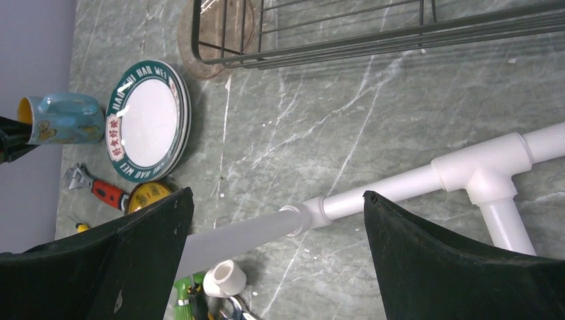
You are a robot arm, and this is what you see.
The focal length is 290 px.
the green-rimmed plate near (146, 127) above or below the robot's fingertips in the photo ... Above.
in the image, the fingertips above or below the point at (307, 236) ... Above.
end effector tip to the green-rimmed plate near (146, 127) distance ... 423mm.
